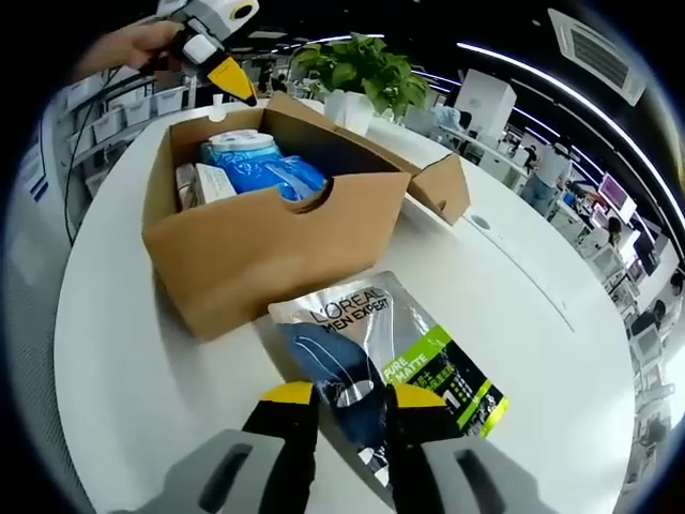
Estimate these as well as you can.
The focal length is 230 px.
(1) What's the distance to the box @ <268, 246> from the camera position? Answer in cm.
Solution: 10.3
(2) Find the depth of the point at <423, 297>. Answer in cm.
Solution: 19.0
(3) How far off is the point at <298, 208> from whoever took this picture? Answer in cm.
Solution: 10.3
